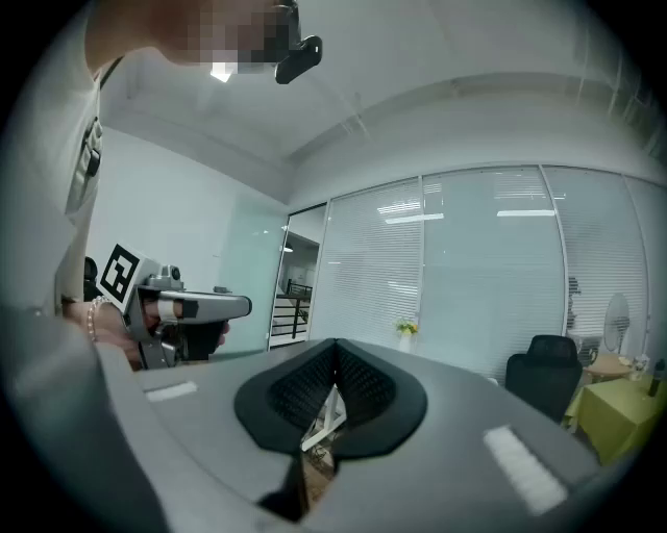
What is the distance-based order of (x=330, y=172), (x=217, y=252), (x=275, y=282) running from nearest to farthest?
(x=217, y=252)
(x=330, y=172)
(x=275, y=282)

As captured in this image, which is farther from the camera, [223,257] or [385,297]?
[223,257]

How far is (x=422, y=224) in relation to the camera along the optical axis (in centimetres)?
120.2

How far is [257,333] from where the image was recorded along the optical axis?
213.8 cm

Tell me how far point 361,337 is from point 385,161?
1.858 metres

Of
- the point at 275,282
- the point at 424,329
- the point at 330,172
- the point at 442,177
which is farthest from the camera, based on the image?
the point at 275,282

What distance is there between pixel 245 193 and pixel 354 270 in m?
1.978

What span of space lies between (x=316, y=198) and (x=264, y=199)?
871 mm

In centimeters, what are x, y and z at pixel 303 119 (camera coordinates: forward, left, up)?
(178.7, 44.3, 207.5)

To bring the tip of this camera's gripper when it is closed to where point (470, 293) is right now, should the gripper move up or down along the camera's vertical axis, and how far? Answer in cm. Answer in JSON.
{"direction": "down", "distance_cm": 15.5}

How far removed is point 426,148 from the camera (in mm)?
1261

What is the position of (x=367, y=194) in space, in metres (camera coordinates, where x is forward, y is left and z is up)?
(1.661, -0.368, 0.766)

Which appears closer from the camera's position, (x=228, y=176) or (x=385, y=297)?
(x=385, y=297)

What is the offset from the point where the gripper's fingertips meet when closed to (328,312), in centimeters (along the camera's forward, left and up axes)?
(149.0, 5.2, -47.3)

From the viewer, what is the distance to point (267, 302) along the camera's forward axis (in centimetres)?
229.2

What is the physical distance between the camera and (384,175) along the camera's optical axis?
154.1 cm

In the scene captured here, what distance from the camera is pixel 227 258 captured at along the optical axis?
74.42 inches

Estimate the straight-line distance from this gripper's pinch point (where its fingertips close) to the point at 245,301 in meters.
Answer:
0.129

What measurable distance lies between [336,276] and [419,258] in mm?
843

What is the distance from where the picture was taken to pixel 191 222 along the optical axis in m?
1.548

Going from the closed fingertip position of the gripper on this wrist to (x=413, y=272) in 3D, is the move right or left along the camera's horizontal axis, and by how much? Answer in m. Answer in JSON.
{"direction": "right", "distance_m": 0.632}

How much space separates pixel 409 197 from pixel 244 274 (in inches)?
88.24

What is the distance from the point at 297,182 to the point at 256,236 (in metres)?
1.303

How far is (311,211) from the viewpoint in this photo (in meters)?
2.632

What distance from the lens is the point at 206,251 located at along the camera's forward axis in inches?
66.76

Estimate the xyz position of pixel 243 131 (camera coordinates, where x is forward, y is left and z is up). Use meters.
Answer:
(1.967, 1.531, 2.204)

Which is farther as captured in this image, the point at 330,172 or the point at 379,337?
the point at 330,172
